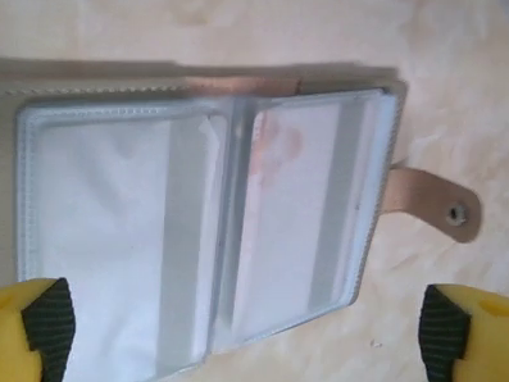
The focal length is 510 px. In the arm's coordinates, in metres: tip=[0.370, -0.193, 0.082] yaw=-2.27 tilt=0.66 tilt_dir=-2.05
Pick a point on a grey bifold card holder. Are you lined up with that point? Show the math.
Grey bifold card holder: pixel (204, 210)
Where the gripper would land if it went straight down: (120, 194)
Error right in the image ≈ 0.025 m
Error up in the image ≈ -0.013 m
Image right, in the arm's axes = (cos(yaw), sin(yaw)) = (cos(-2.27), sin(-2.27)) = (-0.644, -0.765)
Image up, in the arm's axes = (-sin(yaw), cos(yaw)) = (0.765, -0.644)
Move = error right × image right + error up × image up = 0.025 × (-0.644, -0.765) + (-0.013) × (0.765, -0.644) = (-0.026, -0.011) m
New position = tip + move = (0.370, -0.193) + (-0.026, -0.011) = (0.344, -0.204) m
Distance to move = √((-0.026)² + (-0.011)²) = 0.028 m
Lined up (within 0.02 m)? 0.028 ≥ 0.02, so no
